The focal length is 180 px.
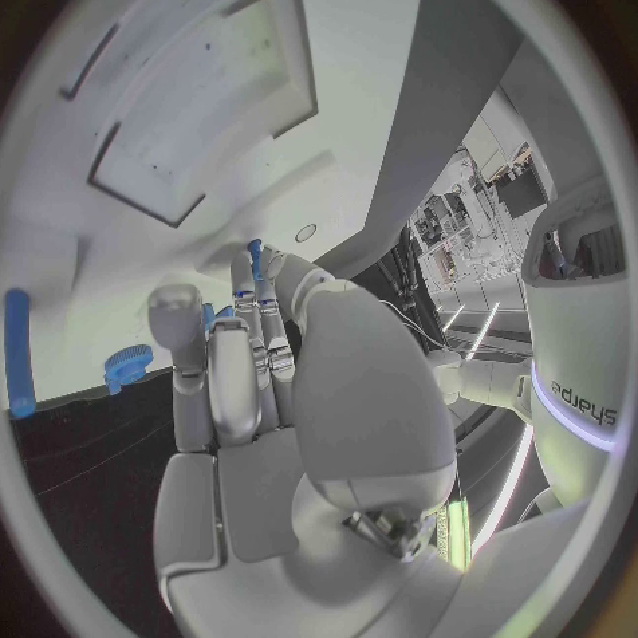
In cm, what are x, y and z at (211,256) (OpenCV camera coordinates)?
(-7.4, -3.5, 10.8)

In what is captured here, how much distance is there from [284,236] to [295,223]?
0.045 feet

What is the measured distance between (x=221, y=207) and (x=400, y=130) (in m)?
0.13

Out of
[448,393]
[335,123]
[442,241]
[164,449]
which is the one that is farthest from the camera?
[442,241]

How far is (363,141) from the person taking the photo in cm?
9.6

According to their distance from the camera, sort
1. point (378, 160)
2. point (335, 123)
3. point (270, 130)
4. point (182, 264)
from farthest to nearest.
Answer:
1. point (378, 160)
2. point (182, 264)
3. point (335, 123)
4. point (270, 130)

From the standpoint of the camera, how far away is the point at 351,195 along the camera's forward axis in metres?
0.15

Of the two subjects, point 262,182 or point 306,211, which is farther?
point 306,211

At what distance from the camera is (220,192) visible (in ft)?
0.23

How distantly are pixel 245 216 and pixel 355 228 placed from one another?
177 mm

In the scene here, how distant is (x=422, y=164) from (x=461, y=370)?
42.2 centimetres

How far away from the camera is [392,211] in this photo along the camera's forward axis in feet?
0.84

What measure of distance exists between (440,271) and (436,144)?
3947mm

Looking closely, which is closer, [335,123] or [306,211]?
[335,123]

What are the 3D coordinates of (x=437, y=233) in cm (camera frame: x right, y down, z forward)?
(242.7, -137.8, 306.2)

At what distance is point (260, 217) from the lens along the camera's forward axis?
105mm

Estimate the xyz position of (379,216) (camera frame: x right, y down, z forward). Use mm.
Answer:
(93, -123, 246)

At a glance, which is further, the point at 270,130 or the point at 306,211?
the point at 306,211

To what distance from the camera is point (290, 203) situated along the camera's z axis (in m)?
0.11

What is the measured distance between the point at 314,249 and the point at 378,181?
0.321 feet

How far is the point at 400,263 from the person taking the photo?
2.314 feet

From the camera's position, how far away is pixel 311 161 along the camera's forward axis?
0.09 m

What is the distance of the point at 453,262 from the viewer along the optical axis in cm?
309.1
